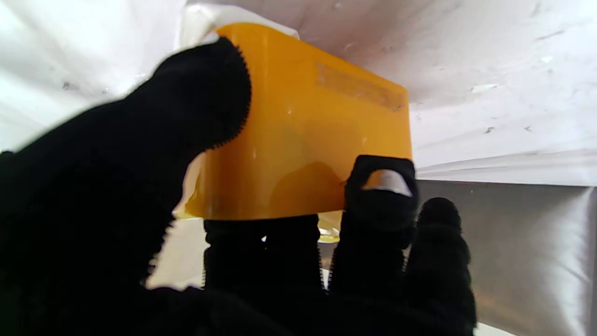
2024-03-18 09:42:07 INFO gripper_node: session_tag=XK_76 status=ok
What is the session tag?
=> XK_76
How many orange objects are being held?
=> One orange object is being held.
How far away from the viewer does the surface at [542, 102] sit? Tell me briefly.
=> Around 153 millimetres.
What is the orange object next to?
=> The orange object is next to the black fingers, in their grasp.
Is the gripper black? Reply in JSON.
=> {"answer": "yes"}
